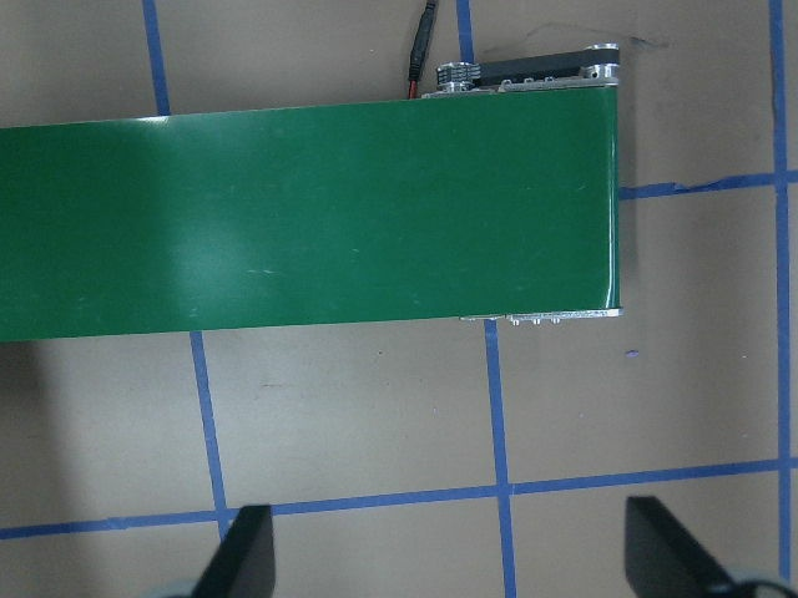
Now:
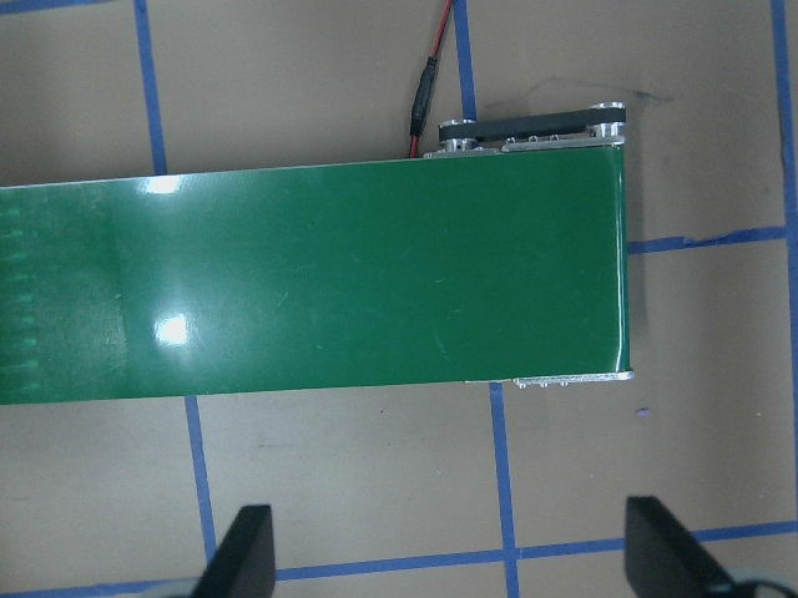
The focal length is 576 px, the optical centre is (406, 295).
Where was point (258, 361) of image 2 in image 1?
[261, 297]
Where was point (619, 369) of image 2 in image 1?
[608, 305]
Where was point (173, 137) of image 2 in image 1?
[176, 82]
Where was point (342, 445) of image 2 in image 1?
[342, 384]
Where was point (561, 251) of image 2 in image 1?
[555, 190]
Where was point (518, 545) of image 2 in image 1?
[510, 480]
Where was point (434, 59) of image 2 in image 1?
[433, 3]
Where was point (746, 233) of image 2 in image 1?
[736, 179]
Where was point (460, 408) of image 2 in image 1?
[456, 348]
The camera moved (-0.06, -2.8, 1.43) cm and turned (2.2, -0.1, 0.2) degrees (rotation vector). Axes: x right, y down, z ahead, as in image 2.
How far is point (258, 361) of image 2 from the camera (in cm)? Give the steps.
Match in image 1: (261, 297)
Lens distortion: small
Without the rotation = (261, 297) rotated by (-2.2, 0.1, -0.2) degrees = (262, 320)
Disparity in y = 320 - 361 = -41 px
Pixels from centre = 320 - 295 = 25 px
Depth = (focal length * move down - pixels from centre * move ahead) / disparity = (576 * (-2.8) - 25 * 1.43) / (-41) = (-1612.8 - 35.75) / (-41) = -1648.55 / (-41) = 40.2 cm
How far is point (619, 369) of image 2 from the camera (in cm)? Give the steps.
Match in image 1: (608, 305)
Lens distortion: small
Without the rotation = (608, 305) rotated by (-2.2, 0.1, -0.2) degrees = (609, 326)
Disparity in y = 326 - 369 = -43 px
Pixels from centre = 326 - 295 = 31 px
Depth = (focal length * move down - pixels from centre * move ahead) / disparity = (576 * (-2.8) - 31 * 1.43) / (-43) = (-1612.8 - 44.33) / (-43) = -1657.13 / (-43) = 38.5 cm
